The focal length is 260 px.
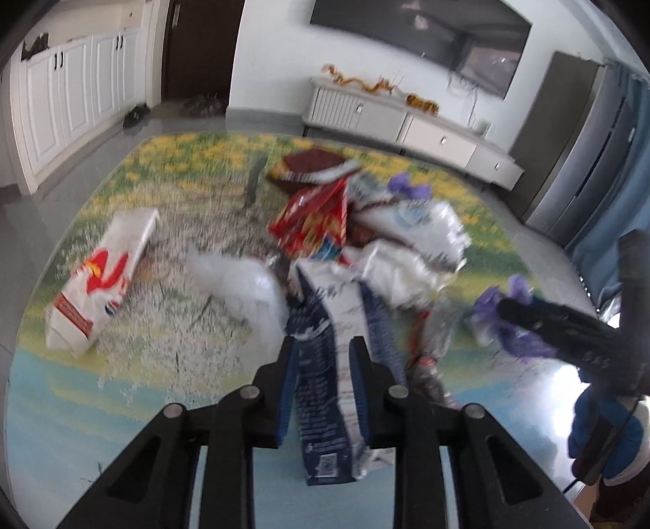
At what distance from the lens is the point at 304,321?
128 mm

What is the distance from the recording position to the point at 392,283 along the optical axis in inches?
7.10

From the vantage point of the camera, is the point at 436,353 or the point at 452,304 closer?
the point at 436,353

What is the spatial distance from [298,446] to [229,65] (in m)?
2.664

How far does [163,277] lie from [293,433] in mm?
141

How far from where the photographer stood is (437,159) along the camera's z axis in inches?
64.50

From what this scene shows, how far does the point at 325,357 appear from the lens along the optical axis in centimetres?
11.1

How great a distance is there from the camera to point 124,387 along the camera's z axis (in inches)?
4.17

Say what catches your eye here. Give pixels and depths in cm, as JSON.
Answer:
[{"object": "brown packet", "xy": [311, 161], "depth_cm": 23.6}, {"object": "red snack bag", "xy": [315, 220], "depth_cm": 16.7}]

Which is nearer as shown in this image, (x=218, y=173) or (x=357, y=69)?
(x=218, y=173)

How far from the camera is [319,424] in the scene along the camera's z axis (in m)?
0.099

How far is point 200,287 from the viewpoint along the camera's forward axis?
0.168m

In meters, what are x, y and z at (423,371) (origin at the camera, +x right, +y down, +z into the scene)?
(0.062, 0.067, 0.142)

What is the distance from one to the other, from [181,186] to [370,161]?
0.914 feet

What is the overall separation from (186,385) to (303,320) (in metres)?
0.082

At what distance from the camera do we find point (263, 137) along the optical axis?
0.369m

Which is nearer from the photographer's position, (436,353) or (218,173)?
(436,353)

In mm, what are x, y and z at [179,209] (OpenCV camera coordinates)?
(-141, -55, 217)
